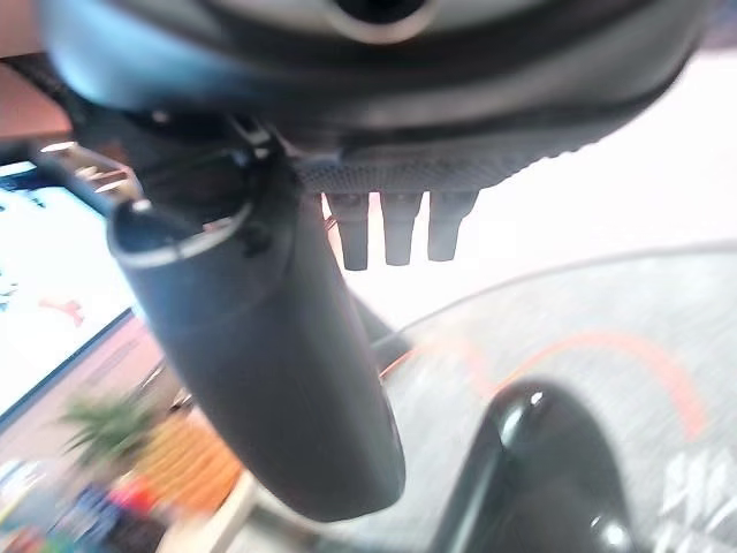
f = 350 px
Prompt: Is the separation between the spot at column 665, row 532 and the camera under 30 centimeters? Yes or no?
Response: Yes

Prompt: From the camera, how far is the spot at column 175, row 77? Give it in centimeters.
Response: 4.4

Prompt: So how far is the spot at column 508, row 482 from the spot at column 415, row 171? Give it in centimeters.
Response: 20.6

Prompt: i need the depth for the spot at column 554, row 285
Give it in centimeters.
Response: 28.6

